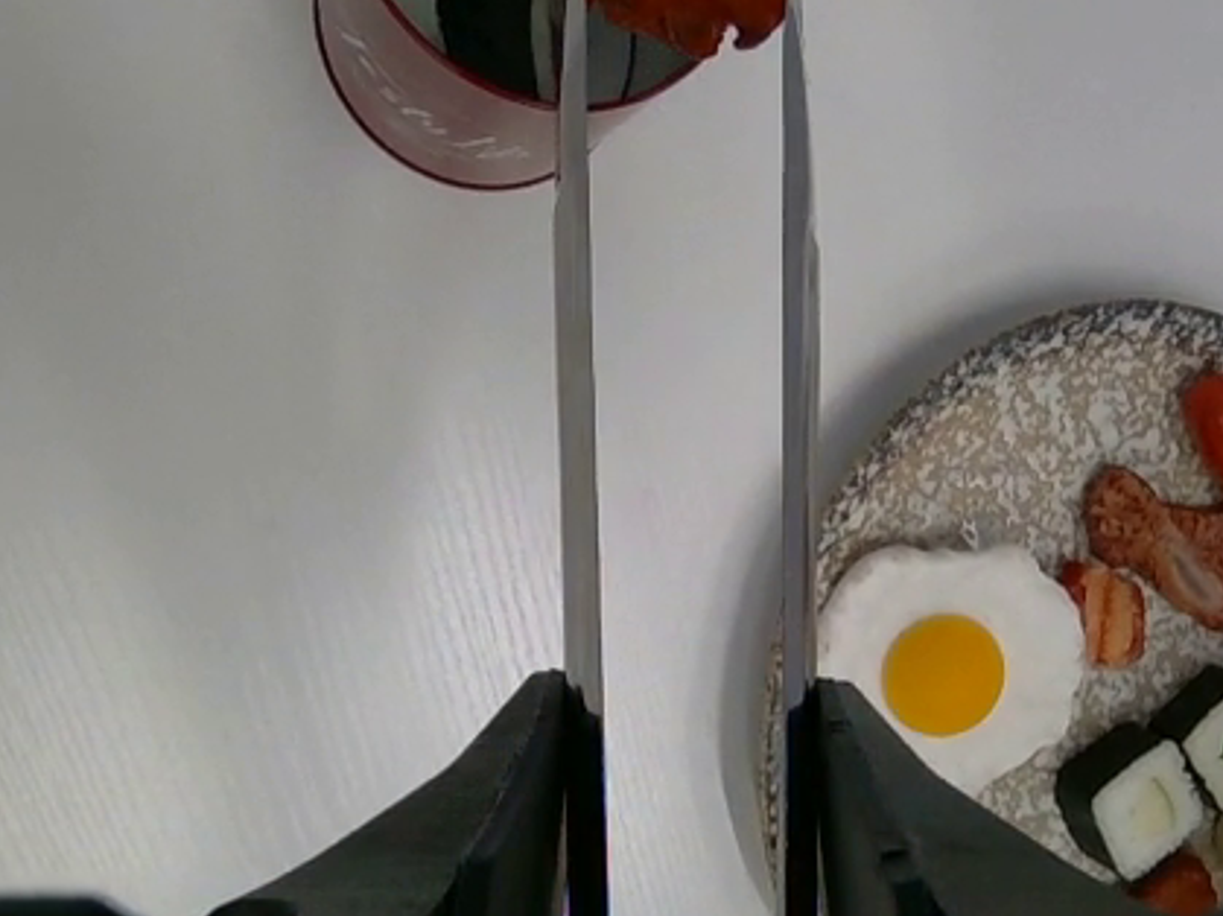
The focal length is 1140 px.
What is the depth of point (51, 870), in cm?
30.0
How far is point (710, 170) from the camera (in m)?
0.336
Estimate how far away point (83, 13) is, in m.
0.276
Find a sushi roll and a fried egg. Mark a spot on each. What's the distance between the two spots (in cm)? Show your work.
Sushi roll: pixel (1131, 806), depth ≈ 38.6 cm
Fried egg: pixel (961, 640), depth ≈ 35.6 cm
Offset in the image plane ≈ 8.7 cm
Depth offset = 38.6 - 35.6 = 3.0 cm
Total distance = √(offset in the image plane² + depth offset²) = √(8.7² + 3.0²) = 9.2 cm
